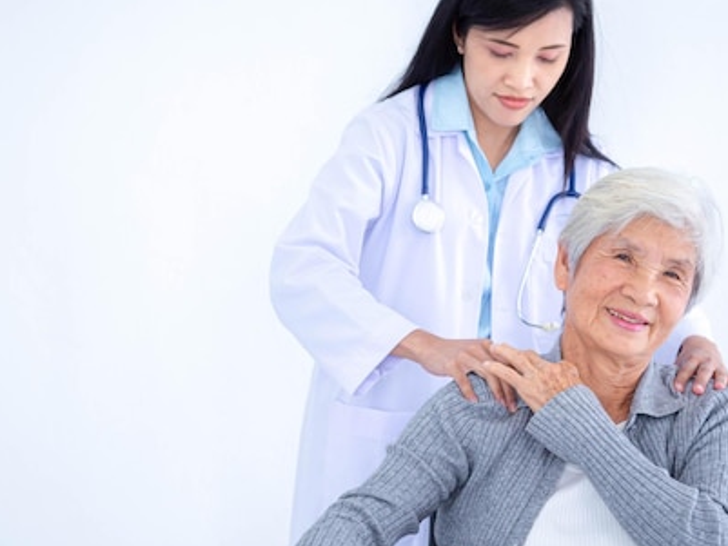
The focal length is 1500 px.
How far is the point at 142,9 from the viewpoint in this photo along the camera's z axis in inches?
121

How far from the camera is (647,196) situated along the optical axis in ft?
6.04

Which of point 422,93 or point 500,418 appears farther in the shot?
point 422,93

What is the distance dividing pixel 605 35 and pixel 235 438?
42.8 inches

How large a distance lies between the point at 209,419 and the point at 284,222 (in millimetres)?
435

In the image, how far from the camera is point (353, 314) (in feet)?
6.71

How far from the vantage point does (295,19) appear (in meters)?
3.01

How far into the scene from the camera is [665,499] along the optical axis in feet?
5.54

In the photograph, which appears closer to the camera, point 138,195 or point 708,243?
point 708,243

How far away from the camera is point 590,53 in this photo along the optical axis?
2215 mm

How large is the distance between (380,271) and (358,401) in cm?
20

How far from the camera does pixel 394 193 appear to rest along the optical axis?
2.20 m

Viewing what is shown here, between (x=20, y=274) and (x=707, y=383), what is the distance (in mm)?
1687

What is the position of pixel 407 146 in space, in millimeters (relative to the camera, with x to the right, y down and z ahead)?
(64, -187, 2211)

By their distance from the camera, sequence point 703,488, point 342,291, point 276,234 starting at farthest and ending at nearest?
point 276,234 → point 342,291 → point 703,488

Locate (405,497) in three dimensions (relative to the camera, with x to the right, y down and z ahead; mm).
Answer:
(50, 271, 1797)

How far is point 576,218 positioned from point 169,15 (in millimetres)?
1410

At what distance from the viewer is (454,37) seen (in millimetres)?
2211

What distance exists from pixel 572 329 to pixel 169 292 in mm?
1356

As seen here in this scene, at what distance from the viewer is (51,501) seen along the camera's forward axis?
313cm

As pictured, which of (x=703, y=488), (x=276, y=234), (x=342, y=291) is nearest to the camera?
(x=703, y=488)

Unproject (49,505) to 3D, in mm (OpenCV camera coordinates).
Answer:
(-659, 488, 3128)

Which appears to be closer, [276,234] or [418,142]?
[418,142]
